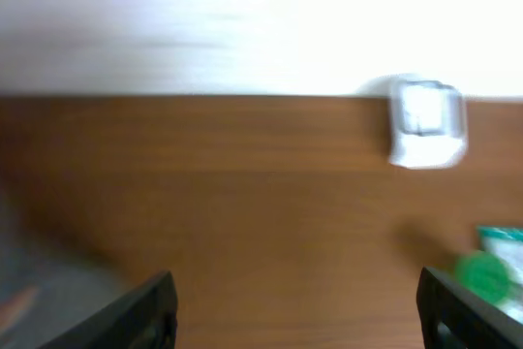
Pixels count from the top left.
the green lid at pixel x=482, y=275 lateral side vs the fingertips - right
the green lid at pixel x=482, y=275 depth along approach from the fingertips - 22 centimeters
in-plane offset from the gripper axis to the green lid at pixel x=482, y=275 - 23 centimeters to the right; 21 centimeters down
